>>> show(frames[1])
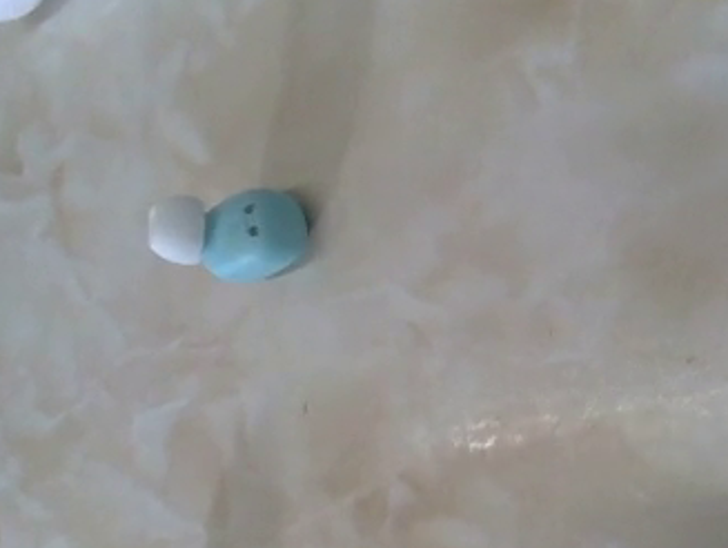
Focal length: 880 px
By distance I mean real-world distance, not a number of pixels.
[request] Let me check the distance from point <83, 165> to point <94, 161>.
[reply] 0.4 centimeters
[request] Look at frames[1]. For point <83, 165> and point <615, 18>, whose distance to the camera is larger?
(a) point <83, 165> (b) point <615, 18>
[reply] a
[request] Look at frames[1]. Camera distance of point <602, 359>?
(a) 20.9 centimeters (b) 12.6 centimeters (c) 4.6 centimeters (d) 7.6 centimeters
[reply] b
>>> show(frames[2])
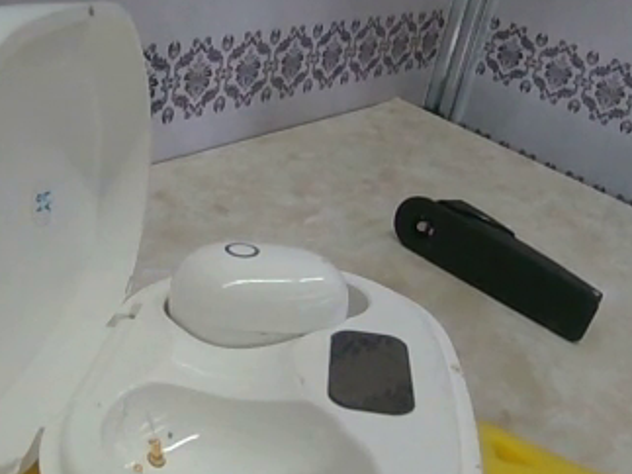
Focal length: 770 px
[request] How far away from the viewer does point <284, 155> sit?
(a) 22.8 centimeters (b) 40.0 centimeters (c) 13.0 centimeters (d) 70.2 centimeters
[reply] d
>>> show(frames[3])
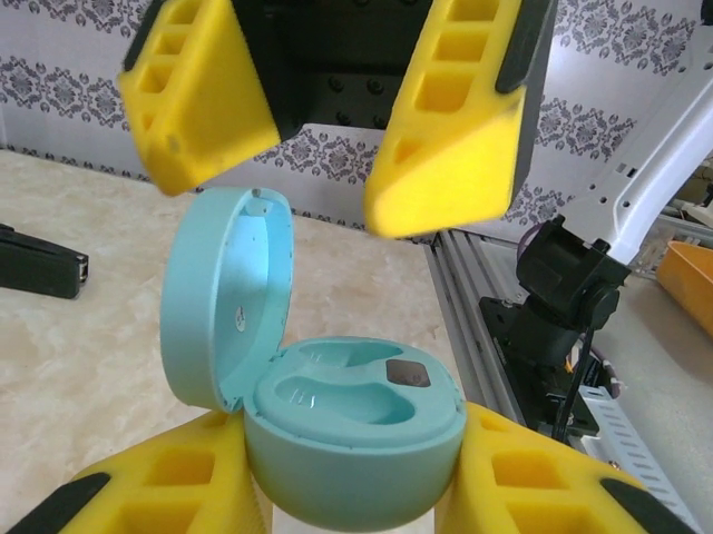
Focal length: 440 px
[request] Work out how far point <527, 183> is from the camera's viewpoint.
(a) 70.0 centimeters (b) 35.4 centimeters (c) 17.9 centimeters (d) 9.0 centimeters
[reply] a
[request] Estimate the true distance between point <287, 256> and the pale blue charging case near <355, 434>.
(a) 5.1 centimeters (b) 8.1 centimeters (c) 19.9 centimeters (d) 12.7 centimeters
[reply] a
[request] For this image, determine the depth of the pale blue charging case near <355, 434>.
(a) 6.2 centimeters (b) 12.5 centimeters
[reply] a
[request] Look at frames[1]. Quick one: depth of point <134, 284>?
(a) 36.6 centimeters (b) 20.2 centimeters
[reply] b
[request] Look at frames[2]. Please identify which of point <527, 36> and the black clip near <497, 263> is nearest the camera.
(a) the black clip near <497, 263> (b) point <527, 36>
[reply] a
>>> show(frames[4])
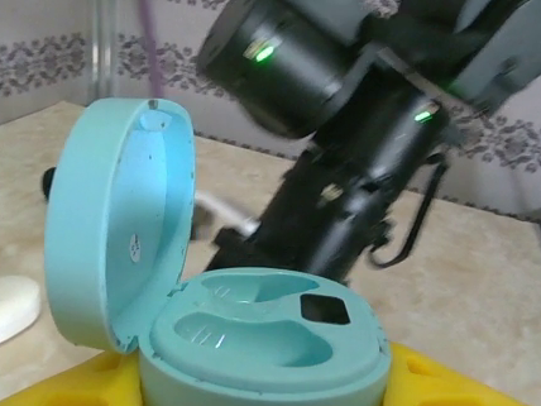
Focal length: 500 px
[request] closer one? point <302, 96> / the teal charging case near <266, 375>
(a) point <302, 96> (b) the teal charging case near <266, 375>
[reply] b
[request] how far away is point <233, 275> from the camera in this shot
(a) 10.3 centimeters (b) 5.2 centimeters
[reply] a
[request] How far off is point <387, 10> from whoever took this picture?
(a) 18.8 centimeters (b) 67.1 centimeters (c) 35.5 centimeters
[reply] b
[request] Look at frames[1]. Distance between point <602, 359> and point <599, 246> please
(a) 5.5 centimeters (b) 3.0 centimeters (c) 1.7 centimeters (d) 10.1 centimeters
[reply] c
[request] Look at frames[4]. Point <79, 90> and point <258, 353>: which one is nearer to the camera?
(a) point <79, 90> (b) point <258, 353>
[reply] b
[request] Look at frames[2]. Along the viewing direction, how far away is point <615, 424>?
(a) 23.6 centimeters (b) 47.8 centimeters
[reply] b
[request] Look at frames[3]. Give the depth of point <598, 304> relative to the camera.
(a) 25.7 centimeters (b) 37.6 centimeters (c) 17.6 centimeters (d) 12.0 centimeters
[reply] b
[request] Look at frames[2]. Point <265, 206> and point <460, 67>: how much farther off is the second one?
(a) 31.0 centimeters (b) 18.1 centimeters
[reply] a
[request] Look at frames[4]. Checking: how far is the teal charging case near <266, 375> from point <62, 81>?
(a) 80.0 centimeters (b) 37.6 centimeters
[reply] a
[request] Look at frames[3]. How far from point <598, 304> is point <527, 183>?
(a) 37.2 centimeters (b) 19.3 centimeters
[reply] a
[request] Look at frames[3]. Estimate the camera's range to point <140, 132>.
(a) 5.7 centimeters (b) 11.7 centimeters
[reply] b
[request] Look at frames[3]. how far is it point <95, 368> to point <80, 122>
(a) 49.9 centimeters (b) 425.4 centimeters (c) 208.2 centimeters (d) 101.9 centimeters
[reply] a
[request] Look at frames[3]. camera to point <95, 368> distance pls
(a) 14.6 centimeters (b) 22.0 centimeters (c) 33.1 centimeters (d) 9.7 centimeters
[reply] c
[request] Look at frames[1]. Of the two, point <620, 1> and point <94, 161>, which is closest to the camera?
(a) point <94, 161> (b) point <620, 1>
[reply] b
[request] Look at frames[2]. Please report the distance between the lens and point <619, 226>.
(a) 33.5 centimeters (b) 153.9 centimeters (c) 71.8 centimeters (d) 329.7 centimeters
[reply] c
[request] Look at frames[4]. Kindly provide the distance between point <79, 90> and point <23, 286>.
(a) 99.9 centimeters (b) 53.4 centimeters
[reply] b
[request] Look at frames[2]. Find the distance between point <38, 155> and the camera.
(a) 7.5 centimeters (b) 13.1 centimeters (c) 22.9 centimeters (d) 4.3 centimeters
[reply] a
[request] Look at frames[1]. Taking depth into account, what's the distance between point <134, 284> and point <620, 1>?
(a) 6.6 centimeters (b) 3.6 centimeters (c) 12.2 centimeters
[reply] c
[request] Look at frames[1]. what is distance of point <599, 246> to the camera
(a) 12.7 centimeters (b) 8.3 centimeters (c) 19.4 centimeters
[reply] a
